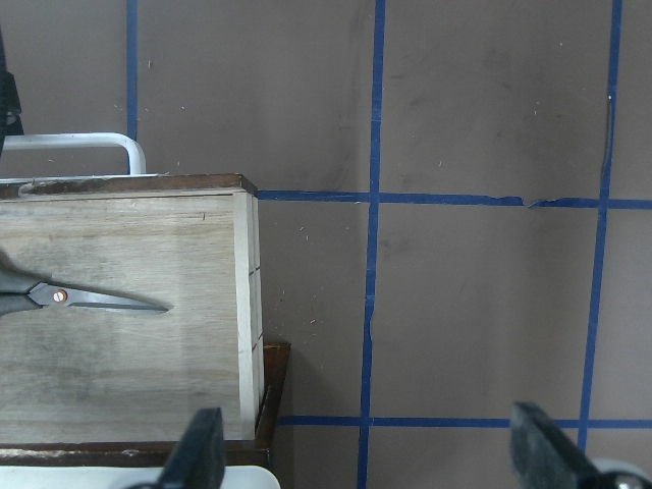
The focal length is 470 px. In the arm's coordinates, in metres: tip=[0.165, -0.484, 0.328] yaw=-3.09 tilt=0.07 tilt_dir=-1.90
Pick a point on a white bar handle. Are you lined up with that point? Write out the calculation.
White bar handle: at (85, 140)
Going straight down, the gripper lands at: (334, 290)
Offset right in the picture: about -0.174 m
Offset up in the picture: about 0.129 m
Picture right, in the arm's axes = (cos(yaw), sin(yaw)) = (cos(-3.09), sin(-3.09)) = (-0.999, -0.052)
Picture up, in the arm's axes = (-sin(yaw), cos(yaw)) = (0.052, -0.999)
Move = offset right * picture right + offset up * picture up = -0.174 * (-0.999, -0.052) + 0.129 * (0.052, -0.999) = (0.181, -0.120) m
New position = tip + move = (0.165, -0.484) + (0.181, -0.120) = (0.346, -0.604) m
Distance to move = sqrt(0.181^2 + (-0.120)^2) = 0.217 m
Lined up (within 0.02 m)? 0.217 >= 0.02, so no
